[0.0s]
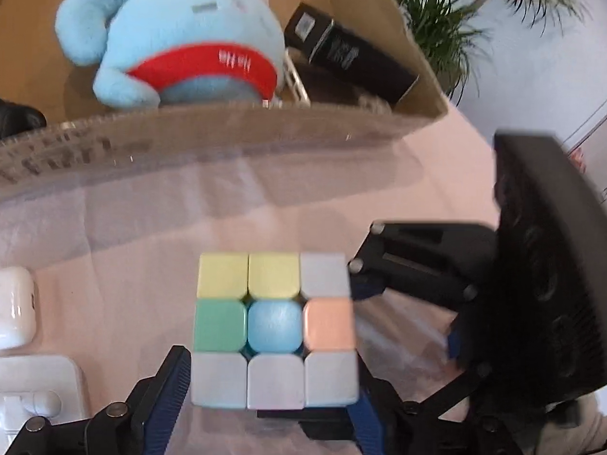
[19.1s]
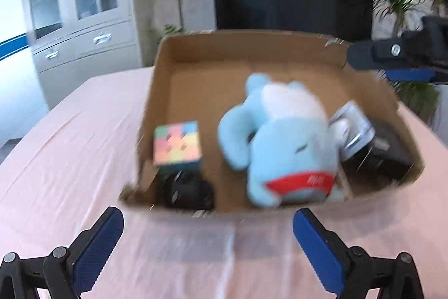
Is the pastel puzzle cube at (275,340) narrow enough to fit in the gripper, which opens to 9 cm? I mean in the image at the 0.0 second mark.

yes

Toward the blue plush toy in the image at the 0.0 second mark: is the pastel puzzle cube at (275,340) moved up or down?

up

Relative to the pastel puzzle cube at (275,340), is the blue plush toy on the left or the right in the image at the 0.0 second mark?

left

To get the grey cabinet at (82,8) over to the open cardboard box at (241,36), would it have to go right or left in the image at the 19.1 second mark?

right

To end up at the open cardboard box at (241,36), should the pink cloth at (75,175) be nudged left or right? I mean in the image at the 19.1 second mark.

right

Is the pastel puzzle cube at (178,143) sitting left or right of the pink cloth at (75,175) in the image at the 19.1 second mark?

right

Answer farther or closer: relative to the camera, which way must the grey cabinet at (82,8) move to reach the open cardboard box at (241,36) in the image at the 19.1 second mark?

closer

